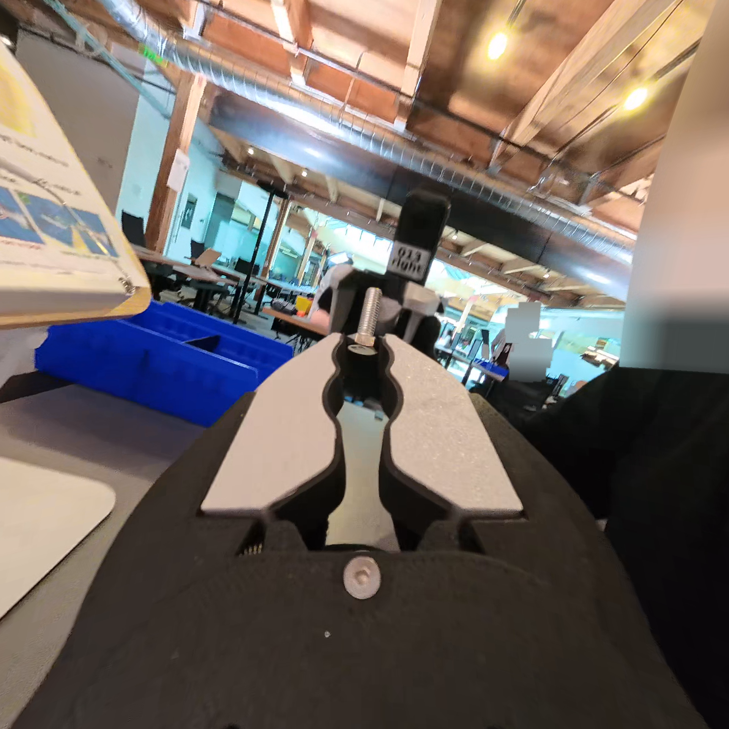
Range to the grey table at pixel (79, 428)? 0.32 m
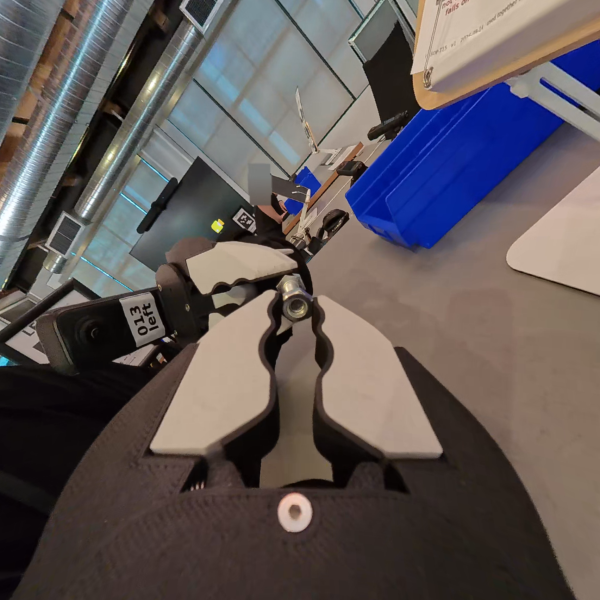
Range to the nut at pixel (295, 307)? 0.13 m
